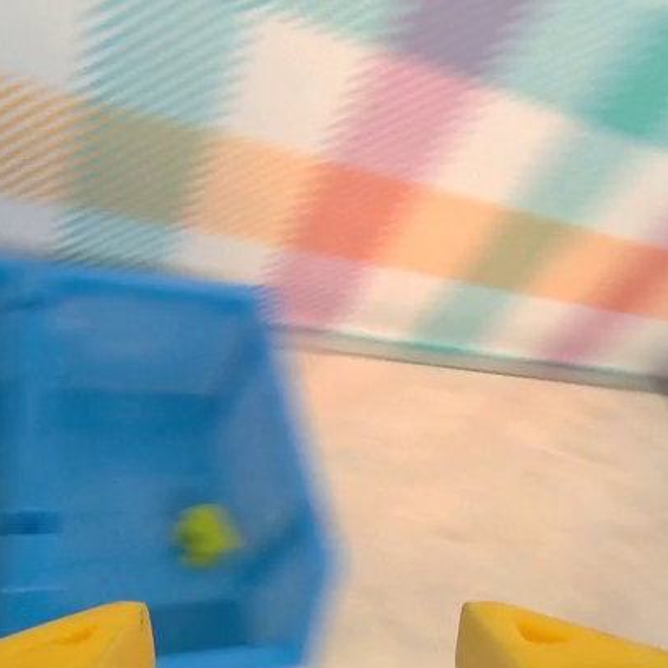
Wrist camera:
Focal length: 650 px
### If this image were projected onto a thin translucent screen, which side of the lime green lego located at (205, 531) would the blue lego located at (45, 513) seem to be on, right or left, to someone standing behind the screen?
right

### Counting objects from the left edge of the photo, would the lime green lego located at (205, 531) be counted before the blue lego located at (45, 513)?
no

